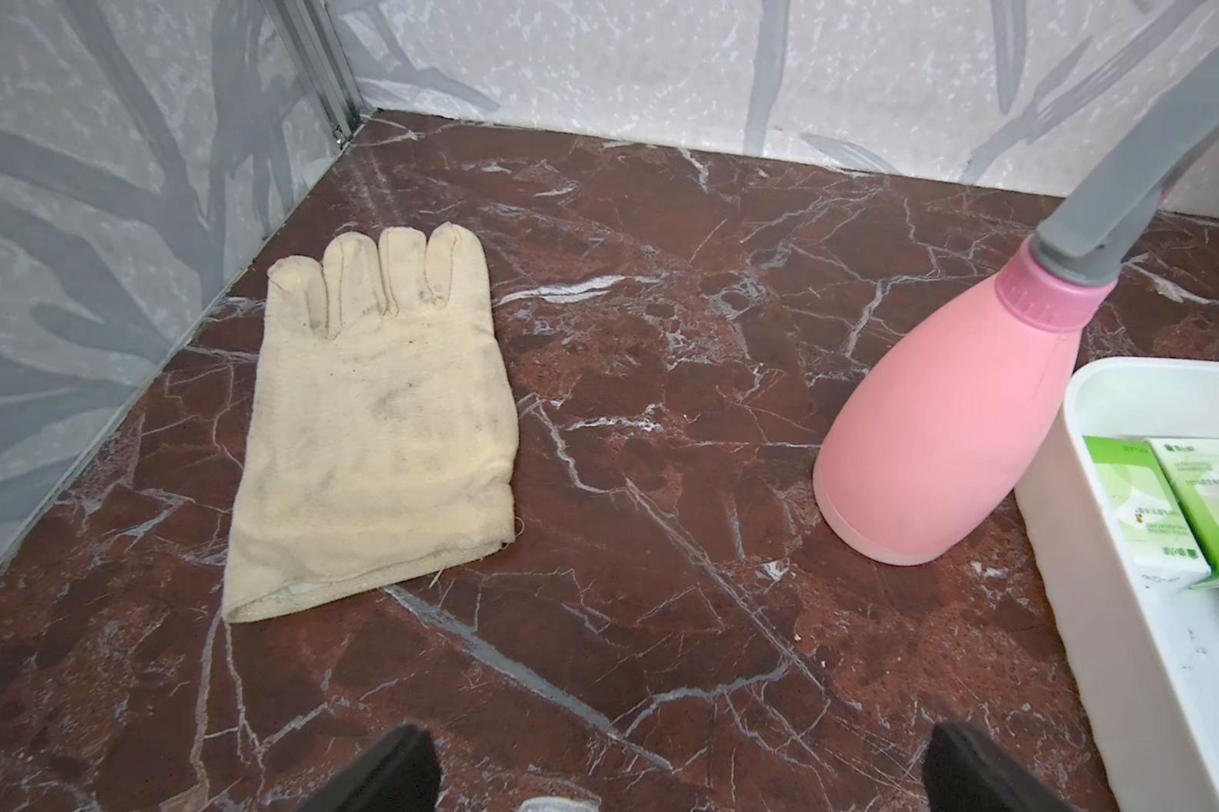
Quick check: is the glove narrow enough for fingers that open to 0.1 m?
A. Yes B. No

B.

In this image, would the pink spray bottle be right or left of the box at [1155, 532]?
A. right B. left

B.

To reach the pink spray bottle, which way would the glove need to slide across the image, right or left?
A. right B. left

A.

